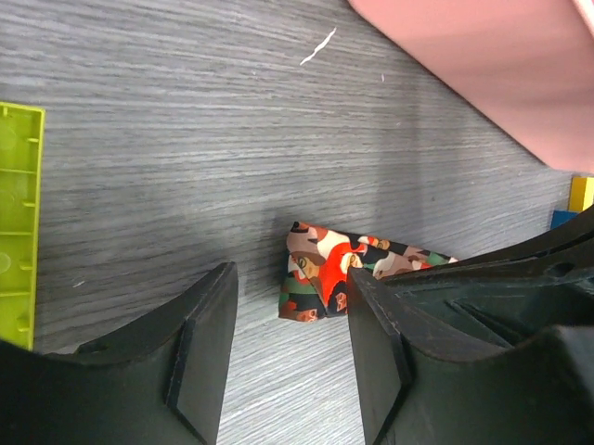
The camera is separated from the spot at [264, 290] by 0.17 meters.
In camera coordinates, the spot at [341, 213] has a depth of 0.19 meters.
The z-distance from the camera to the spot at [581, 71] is 0.16 meters.
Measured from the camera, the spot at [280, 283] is 0.17 meters away.
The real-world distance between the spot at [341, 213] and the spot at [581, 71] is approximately 0.11 meters.
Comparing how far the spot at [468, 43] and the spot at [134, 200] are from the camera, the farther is the spot at [468, 43].
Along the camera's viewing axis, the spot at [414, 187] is 0.22 meters out.
